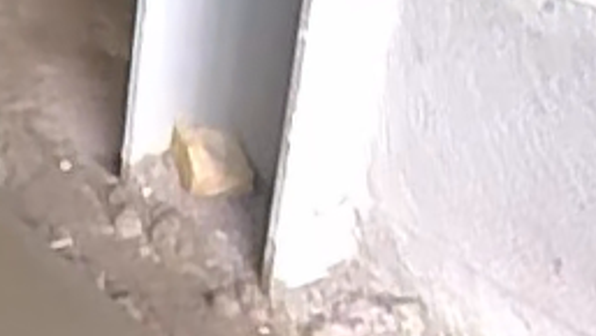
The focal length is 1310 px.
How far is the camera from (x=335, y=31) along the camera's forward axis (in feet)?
4.002

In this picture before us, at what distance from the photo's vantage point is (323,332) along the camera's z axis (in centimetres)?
123.8

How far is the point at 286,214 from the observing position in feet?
3.994

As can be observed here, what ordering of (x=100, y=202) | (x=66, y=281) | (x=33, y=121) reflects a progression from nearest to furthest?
(x=66, y=281), (x=100, y=202), (x=33, y=121)

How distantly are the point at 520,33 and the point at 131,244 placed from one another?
1.497 ft

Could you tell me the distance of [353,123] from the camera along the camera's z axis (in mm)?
1295

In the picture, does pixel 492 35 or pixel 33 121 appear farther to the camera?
pixel 33 121

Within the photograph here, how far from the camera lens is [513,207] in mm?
1192

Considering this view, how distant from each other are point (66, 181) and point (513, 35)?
1.786 ft

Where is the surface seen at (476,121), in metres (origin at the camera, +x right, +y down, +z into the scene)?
(0.165, -0.043, 1.226)

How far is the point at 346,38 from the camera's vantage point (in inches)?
48.79

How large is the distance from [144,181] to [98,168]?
67mm

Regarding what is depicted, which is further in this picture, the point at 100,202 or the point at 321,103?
the point at 100,202

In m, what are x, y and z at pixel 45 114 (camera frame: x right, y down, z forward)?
(-0.316, -0.067, 1.617)

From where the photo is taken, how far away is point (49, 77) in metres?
1.726

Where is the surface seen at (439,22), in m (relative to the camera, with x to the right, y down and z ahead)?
(0.131, -0.136, 1.220)

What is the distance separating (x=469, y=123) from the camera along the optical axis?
1233 mm

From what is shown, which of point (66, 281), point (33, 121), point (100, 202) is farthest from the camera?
point (33, 121)

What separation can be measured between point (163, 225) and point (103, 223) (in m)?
0.064

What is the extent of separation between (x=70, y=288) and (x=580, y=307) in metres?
0.434

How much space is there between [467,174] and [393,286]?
5.03 inches

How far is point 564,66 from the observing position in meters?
1.115

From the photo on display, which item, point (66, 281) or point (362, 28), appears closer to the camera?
point (66, 281)
